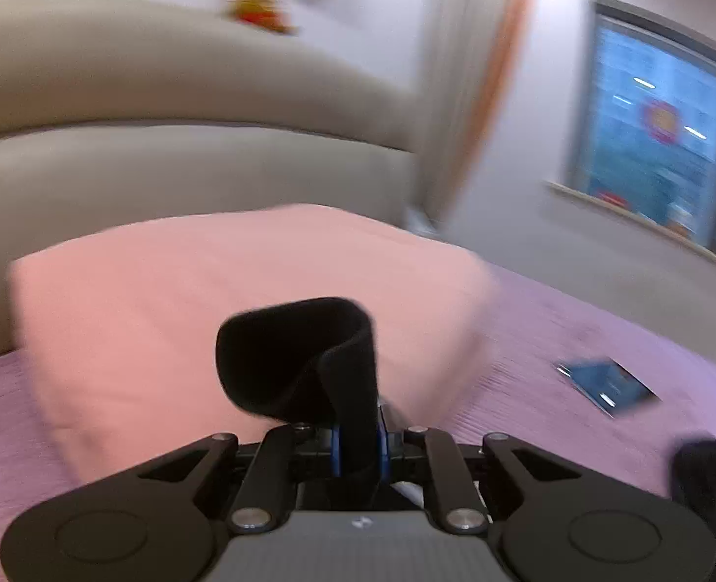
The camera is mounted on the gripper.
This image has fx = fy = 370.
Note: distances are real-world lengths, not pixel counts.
Between the spot at (232, 141) and the spot at (461, 69), the distance is 143.3 centimetres.
The estimated depth of the spot at (544, 61) from the camera is 150.3 centimetres.
The camera is separated from the spot at (130, 169) by 56.0 centimetres.
The image puts the spot at (359, 417) at a depth of 10.5 centimetres.
